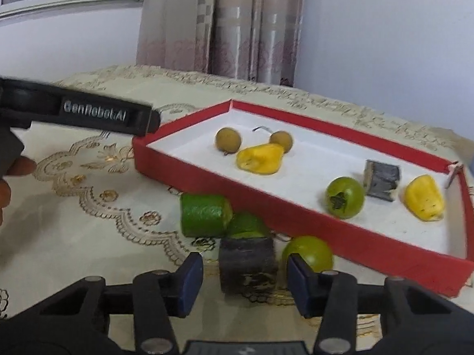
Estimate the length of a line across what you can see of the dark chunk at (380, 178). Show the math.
Physical size ≈ 3.5 cm
Endpoints: (376, 198), (385, 162)
Apparent size = √((385 − 376)² + (198 − 162)²) = 37 px
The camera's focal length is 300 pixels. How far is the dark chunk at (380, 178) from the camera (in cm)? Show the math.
Distance = focal length × physical size / apparent size = 300 × 3.5 / 37 = 28.4 cm
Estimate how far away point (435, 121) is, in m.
0.946
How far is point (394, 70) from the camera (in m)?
1.000
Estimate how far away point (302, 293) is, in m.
0.095
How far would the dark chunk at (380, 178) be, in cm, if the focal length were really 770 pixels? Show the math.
Distance = focal length × physical size / apparent size = 770 × 3.5 / 37 = 72.8 cm
